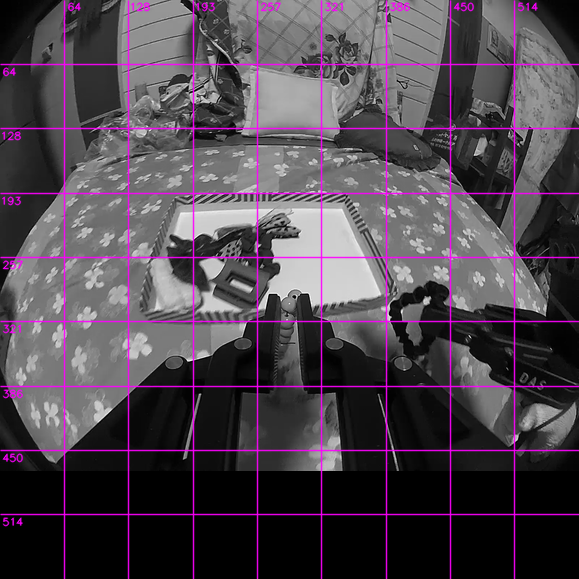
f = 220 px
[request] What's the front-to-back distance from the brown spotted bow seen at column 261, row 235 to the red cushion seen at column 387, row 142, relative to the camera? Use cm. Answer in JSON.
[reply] {"answer_cm": 36.6}
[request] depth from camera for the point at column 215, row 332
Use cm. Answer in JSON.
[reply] {"answer_cm": 24.7}
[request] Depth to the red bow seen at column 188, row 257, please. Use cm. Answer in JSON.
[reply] {"answer_cm": 27.8}
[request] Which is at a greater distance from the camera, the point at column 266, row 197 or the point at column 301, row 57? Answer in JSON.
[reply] {"answer": "point at column 301, row 57"}
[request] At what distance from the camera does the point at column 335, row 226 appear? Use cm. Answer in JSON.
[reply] {"answer_cm": 40.1}
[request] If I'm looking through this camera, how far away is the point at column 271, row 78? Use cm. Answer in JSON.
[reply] {"answer_cm": 79.1}
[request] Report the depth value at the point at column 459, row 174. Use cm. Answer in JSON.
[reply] {"answer_cm": 99.4}
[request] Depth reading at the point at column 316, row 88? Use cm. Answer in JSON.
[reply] {"answer_cm": 82.8}
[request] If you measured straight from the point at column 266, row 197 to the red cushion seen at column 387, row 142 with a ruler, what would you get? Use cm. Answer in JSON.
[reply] {"answer_cm": 57.4}
